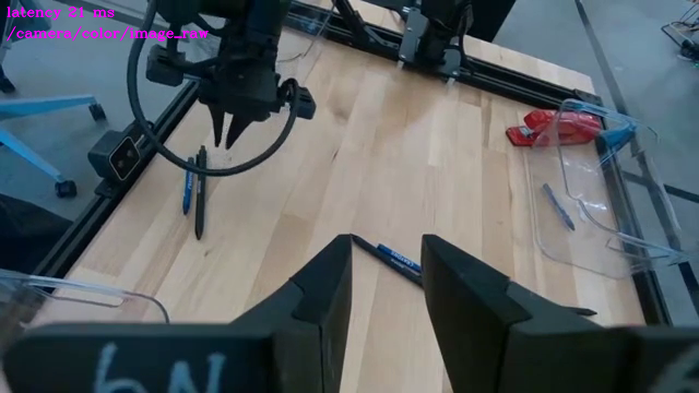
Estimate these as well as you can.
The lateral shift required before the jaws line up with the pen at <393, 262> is 1.8 inches right.
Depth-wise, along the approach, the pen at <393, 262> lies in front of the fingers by 11.8 inches.
